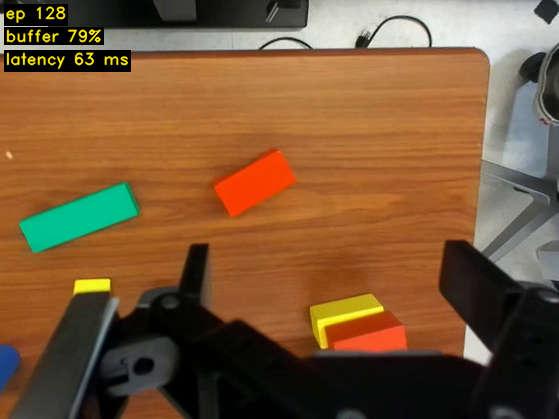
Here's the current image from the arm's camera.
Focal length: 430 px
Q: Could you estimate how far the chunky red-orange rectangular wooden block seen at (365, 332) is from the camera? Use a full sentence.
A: In camera coordinates, the chunky red-orange rectangular wooden block seen at (365, 332) has a depth of 36.8 cm.
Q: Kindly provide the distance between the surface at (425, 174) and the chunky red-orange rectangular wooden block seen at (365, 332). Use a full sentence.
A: The direct distance between the surface at (425, 174) and the chunky red-orange rectangular wooden block seen at (365, 332) works out to 15.4 cm.
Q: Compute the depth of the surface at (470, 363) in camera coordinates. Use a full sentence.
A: Seen from the camera, the surface at (470, 363) lies at a depth of 9.7 cm.
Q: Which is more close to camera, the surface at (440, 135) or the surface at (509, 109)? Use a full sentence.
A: Comparing the surface at (440, 135) and the surface at (509, 109), the smaller distance from the camera belongs to the surface at (440, 135).
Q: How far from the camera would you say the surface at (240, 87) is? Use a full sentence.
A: The range from the camera to the surface at (240, 87) is 35.9 cm.
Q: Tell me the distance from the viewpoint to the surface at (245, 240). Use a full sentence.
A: The surface at (245, 240) has a depth from the camera of 38.8 cm.
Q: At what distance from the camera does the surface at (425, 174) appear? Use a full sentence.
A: From the lens, the surface at (425, 174) is about 40.2 cm away.
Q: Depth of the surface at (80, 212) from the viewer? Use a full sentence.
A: In this image, the depth of the surface at (80, 212) is roughly 34.1 cm.
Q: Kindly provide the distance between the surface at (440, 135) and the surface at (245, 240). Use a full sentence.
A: A string stretched from the surface at (440, 135) to the surface at (245, 240) would measure 20.1 cm.
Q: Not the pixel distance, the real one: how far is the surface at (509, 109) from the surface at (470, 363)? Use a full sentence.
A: A string stretched from the surface at (509, 109) to the surface at (470, 363) would measure 135.6 cm.
